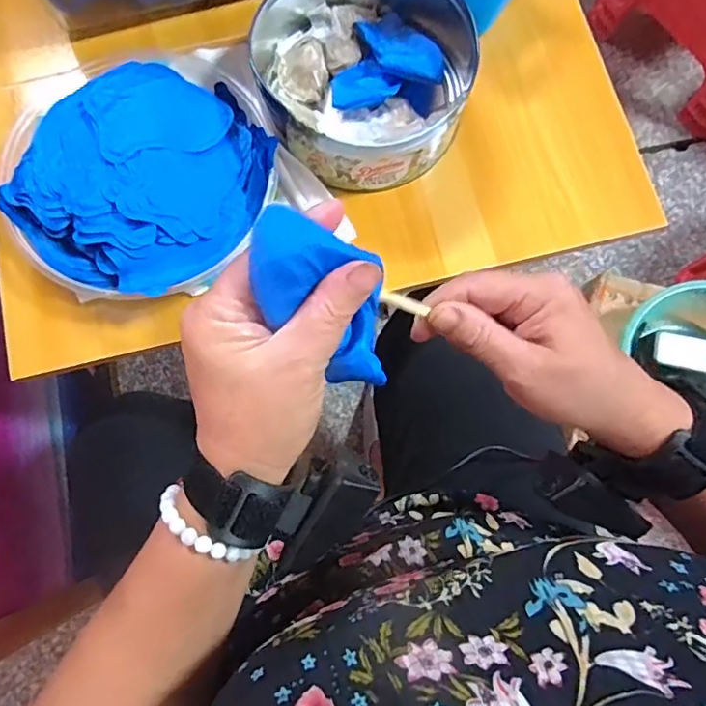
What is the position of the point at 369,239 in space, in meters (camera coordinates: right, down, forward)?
(0.014, -0.105, 0.499)

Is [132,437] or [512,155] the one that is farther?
[512,155]

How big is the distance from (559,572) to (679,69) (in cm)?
114.2

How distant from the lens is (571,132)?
1.712 ft

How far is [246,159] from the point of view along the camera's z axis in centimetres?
48.7

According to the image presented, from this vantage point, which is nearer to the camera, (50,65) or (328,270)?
(328,270)

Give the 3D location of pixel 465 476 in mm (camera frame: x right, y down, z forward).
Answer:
(103, 115, 502)

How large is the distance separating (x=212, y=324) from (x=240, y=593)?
141 mm

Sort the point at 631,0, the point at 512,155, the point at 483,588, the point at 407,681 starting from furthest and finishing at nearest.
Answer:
the point at 631,0, the point at 512,155, the point at 483,588, the point at 407,681

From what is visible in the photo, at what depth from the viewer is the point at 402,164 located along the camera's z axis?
18.35 inches

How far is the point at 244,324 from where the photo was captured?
0.242m

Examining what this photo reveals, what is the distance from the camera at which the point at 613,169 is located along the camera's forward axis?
1.682 ft

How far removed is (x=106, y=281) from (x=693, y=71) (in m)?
1.119

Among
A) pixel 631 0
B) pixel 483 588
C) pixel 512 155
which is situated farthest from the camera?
pixel 631 0

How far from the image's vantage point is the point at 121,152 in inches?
17.07

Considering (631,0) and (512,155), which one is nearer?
(512,155)

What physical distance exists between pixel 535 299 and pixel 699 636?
162 millimetres

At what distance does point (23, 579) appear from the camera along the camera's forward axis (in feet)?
1.790

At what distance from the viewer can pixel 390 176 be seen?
476mm

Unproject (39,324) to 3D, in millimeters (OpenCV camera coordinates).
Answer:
(-277, -25, 458)

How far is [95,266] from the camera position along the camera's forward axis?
17.37 inches

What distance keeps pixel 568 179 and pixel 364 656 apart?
44.8 centimetres

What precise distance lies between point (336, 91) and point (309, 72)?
3.5cm
